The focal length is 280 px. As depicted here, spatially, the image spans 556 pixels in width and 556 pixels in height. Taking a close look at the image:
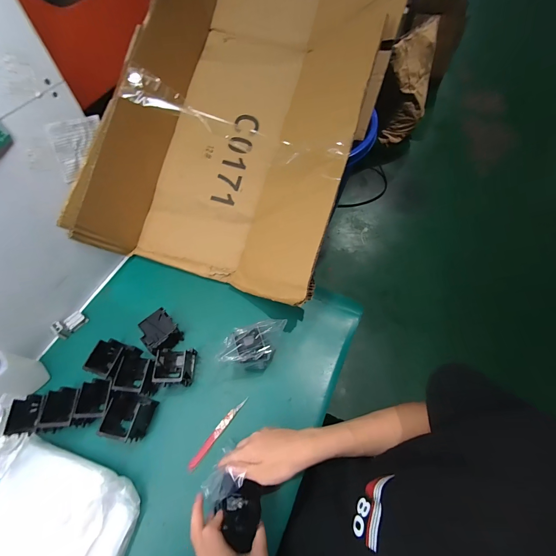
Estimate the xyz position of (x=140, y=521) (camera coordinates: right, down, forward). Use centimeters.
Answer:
(-22.8, 40.3, 46.9)

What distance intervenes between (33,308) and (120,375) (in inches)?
9.00

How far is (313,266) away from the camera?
554 millimetres

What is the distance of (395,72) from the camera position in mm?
1710

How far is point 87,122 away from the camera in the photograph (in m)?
0.520

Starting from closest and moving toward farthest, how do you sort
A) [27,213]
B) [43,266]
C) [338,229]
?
[27,213]
[43,266]
[338,229]

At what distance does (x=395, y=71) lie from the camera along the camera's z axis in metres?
1.709

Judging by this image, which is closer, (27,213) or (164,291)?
(27,213)

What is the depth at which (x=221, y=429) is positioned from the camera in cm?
53.1

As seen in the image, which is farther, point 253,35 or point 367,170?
point 367,170

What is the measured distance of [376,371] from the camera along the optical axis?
1.181 m

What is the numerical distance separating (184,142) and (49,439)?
2.296 ft

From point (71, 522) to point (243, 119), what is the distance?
866 millimetres

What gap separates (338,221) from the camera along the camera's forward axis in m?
1.660

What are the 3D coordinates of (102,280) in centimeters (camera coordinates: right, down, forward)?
(-43.2, 0.6, 69.8)

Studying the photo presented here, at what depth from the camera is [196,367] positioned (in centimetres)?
59.4

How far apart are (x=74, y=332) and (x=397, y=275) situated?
1365mm

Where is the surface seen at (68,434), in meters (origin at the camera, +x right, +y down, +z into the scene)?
(-0.394, 0.293, 0.532)

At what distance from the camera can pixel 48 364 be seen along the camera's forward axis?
0.604 meters

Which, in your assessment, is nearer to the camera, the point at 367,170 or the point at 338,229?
the point at 338,229

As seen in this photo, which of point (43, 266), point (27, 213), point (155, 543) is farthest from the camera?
point (43, 266)

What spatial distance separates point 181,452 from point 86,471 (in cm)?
14.7

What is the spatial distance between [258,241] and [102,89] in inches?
18.97
